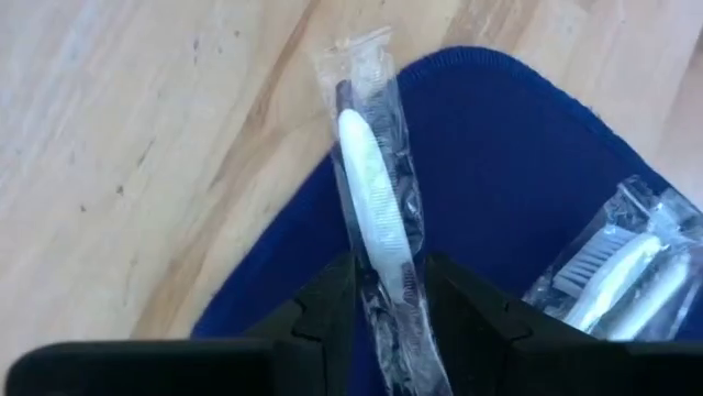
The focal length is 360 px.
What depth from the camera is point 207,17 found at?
0.377 feet

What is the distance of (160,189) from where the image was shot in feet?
0.36

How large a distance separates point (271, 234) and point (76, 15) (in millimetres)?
91

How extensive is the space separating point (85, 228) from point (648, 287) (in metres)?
0.19

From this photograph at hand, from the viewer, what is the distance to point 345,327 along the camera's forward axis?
8.0 cm

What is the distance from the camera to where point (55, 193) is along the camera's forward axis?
106mm

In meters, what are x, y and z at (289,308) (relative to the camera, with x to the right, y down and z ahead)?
(-0.013, 0.021, 0.070)

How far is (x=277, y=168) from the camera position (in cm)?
11.5

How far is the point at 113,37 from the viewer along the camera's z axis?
4.35 inches

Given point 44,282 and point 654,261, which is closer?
point 44,282

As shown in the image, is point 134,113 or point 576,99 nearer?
point 134,113

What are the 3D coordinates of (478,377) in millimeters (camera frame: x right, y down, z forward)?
(25, 35, 70)

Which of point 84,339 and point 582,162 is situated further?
point 582,162

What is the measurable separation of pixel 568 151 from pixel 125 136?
151mm

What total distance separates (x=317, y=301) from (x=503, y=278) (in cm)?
8.0

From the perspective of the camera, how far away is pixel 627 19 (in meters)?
0.14

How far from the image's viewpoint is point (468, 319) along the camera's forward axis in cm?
7.4
